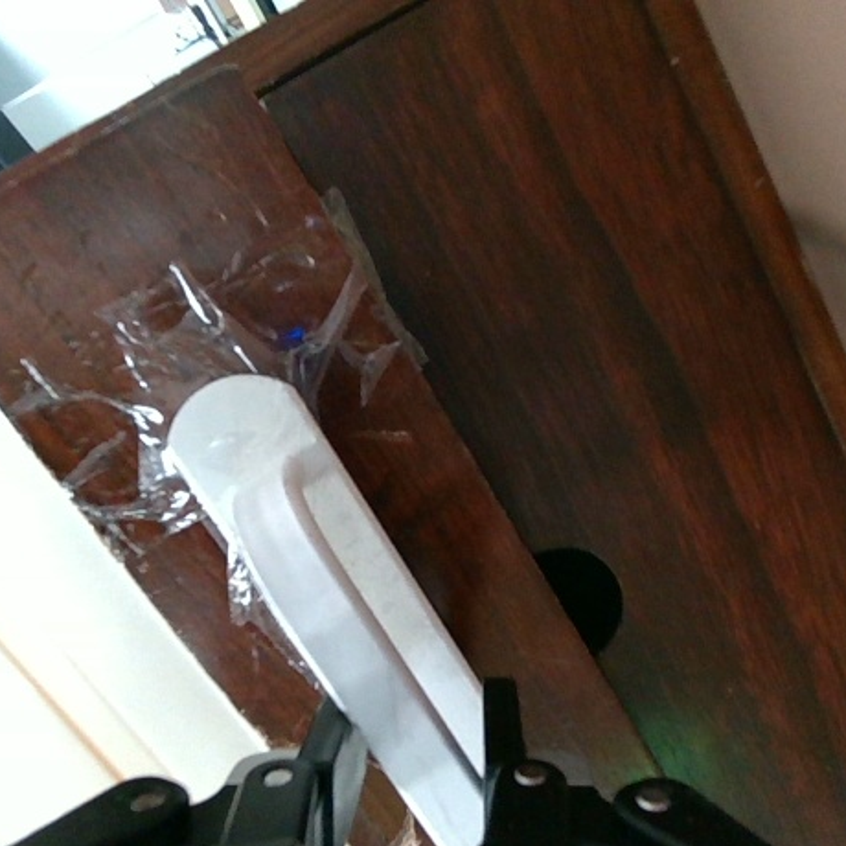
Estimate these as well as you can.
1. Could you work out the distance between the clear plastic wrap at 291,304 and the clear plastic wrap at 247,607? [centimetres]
roughly 7.0cm
